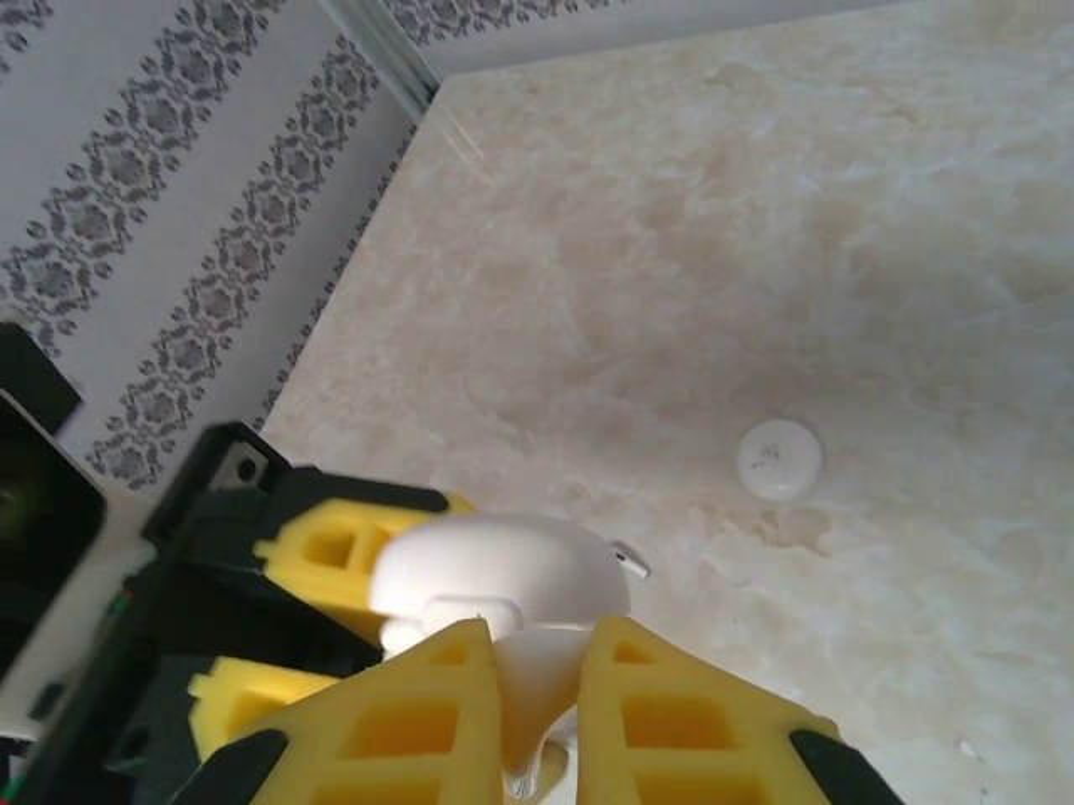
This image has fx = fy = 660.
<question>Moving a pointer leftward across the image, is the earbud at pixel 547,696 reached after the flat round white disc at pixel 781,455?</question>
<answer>Yes</answer>
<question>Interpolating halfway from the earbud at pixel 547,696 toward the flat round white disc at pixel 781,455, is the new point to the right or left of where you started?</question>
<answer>Right</answer>
